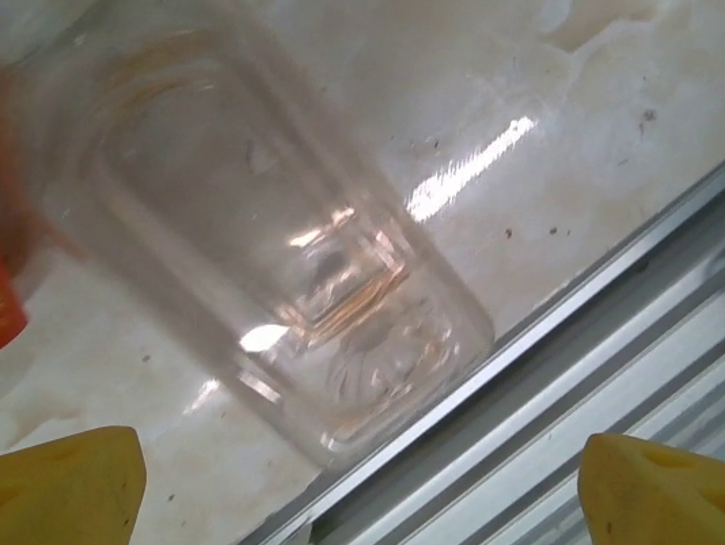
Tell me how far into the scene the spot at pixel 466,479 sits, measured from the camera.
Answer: 8.3 inches
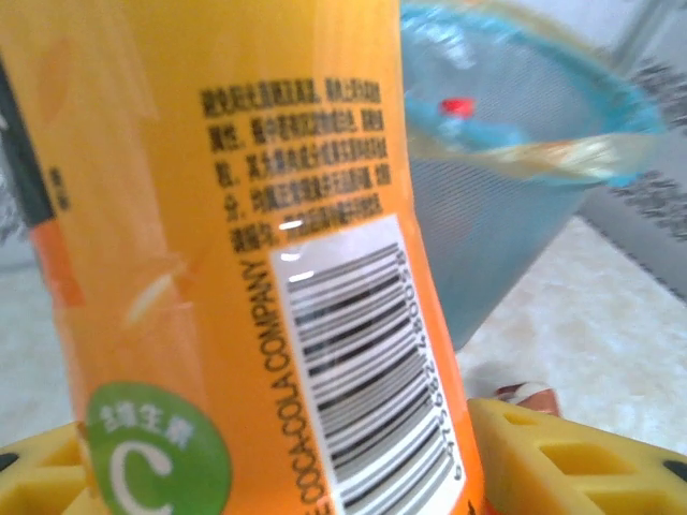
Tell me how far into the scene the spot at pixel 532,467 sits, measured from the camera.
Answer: 2.4 inches
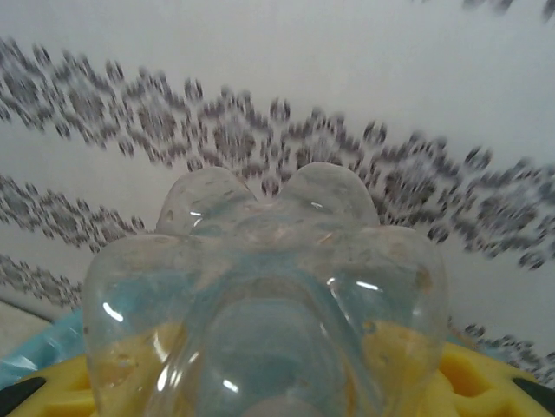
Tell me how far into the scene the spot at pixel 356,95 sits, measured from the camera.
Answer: 7.6 inches
